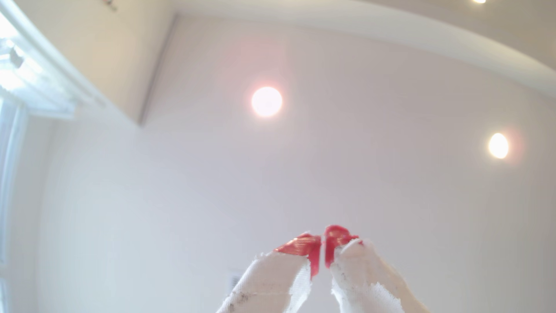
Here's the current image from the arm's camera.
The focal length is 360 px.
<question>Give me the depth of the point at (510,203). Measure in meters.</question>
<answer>about 0.762 meters</answer>
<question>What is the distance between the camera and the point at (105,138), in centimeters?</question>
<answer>about 77.0 centimeters</answer>
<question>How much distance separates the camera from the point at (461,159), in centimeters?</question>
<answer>about 77.8 centimeters</answer>
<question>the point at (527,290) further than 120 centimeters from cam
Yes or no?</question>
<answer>no</answer>
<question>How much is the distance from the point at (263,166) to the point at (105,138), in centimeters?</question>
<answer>about 40.6 centimeters</answer>
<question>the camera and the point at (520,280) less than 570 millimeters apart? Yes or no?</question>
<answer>no</answer>
